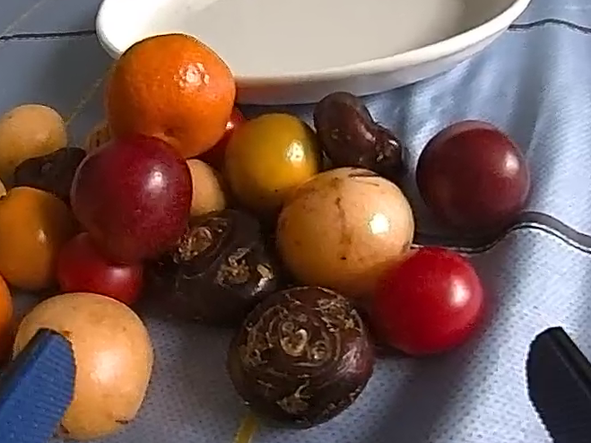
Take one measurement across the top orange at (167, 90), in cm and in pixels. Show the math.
Real size ≈ 4.6 cm
Edges: (110, 72), (231, 110)
Size in the image = √((231 - 110)² + (110 - 72)²) = 127 px
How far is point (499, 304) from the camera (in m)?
0.16
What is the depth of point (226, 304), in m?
0.17
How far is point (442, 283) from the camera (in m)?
0.15
